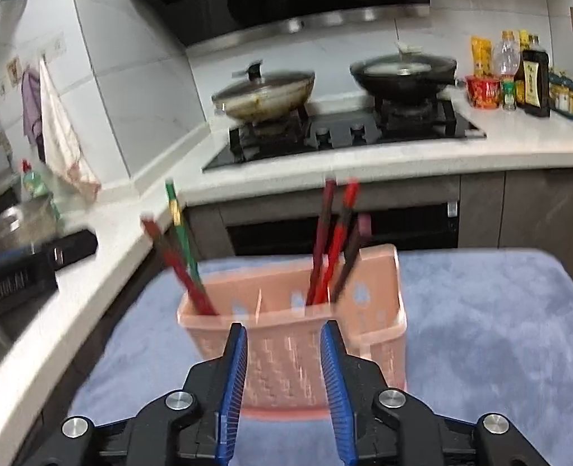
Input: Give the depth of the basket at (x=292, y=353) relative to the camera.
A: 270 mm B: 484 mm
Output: A
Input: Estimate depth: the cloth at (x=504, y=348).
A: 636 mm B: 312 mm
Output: B
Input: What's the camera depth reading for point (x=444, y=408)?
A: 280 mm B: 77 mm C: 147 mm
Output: A
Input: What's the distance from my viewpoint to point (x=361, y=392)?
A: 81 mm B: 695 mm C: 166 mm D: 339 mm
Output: A
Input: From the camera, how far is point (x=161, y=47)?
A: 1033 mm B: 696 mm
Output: A
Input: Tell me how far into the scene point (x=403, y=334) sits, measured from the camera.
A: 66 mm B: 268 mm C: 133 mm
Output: B
